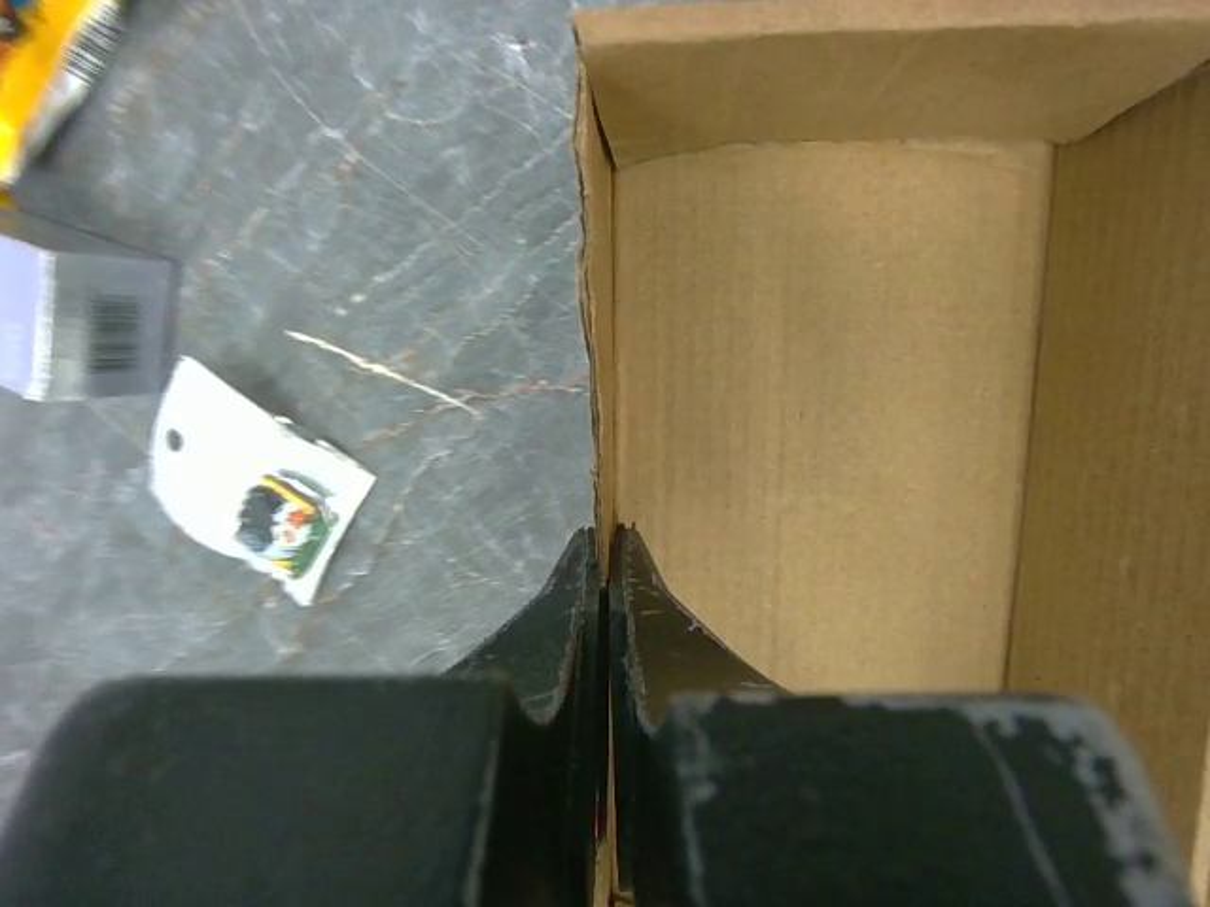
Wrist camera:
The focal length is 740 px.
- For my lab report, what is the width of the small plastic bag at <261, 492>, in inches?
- 2.6in
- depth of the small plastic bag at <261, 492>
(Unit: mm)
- 216mm
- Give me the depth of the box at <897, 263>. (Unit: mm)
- 143mm
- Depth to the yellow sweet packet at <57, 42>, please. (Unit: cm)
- 21.9cm
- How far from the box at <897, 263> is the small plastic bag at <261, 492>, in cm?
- 18.0cm
